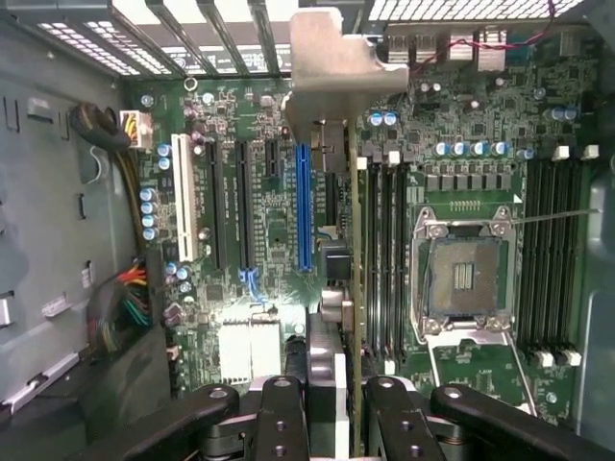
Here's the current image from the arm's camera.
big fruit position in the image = Big fruit not found.
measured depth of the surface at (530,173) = 26.2 cm.
